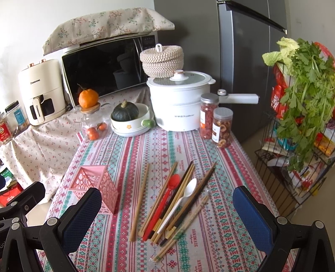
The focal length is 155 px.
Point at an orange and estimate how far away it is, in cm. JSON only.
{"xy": [88, 98], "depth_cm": 51.3}
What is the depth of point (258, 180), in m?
0.354
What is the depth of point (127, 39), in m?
0.580
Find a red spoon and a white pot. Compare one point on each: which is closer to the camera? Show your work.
Red spoon: at (165, 199), depth ≈ 34.5 cm
White pot: at (180, 100), depth ≈ 48.1 cm
Depths: 34.5 < 48.1
Closer to the camera: red spoon
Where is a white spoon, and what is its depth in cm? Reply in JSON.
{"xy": [189, 188], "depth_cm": 36.5}
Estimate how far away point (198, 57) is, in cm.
72.1
